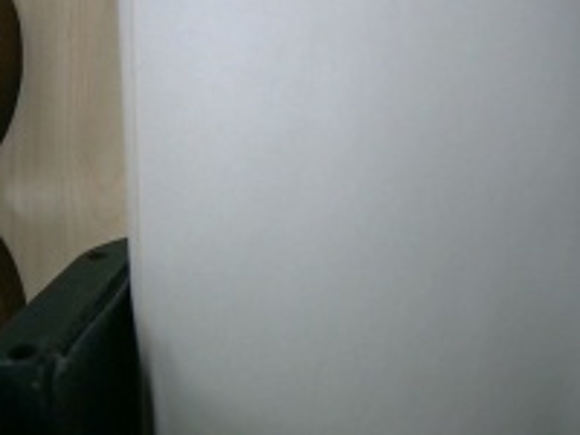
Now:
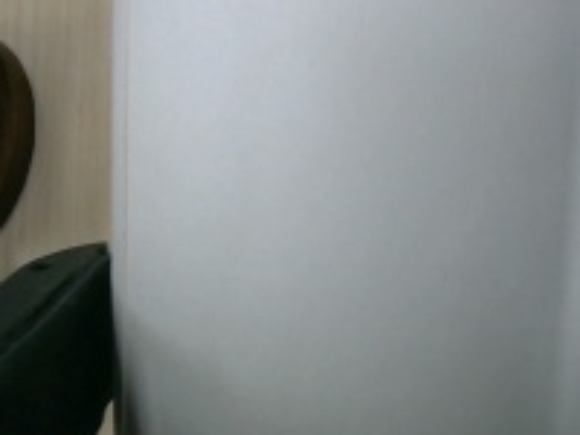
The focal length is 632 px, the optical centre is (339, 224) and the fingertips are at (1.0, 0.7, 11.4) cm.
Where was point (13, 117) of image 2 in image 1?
out of view
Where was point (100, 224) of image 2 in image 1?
[92, 156]
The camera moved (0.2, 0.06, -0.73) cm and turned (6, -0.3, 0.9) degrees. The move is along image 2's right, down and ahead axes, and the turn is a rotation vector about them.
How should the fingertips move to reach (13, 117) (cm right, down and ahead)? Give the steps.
Match in image 1: out of view, so can't triangulate
Depth ≈ 23.4 cm
Right of the camera = (x − centre x) × depth / focal length = (13 − 339) × 23.4 / 632 = -12.1 cm
Down from the camera = (y − centre y) × depth / focal length = (117 − 224) × 23.4 / 632 = -4.0 cm
Offset = (right, down, depth) − fingertips = (-12.1, -4.0, 23.4) − (1.0, 0.7, 11.4) = (-13.1, -4.7, 12.0) cm
If I closed now, would that point be between the fingertips? no
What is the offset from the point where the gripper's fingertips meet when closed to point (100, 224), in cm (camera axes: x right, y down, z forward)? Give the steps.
Match in image 1: (92, 156)
Lens distortion: small
Corrected for the turn = (92, 156) rotated by (-6, 0.3, -0.9) degrees = (97, 226)
Parallax in x = 97 − 100 = -3 px, too small to triangulate
Depth ≈ 22.6 cm
Right of the camera = (x − centre x) × depth / focal length = (100 − 339) × 22.6 / 632 = -8.5 cm
Down from the camera = (y − centre y) × depth / focal length = (224 − 224) × 22.6 / 632 = 0.0 cm
Offset = (right, down, depth) − fingertips = (-8.5, 0.0, 22.6) − (1.0, 0.7, 11.4) = (-9.5, -0.7, 11.2) cm
If I closed now, would that point be between the fingertips? no
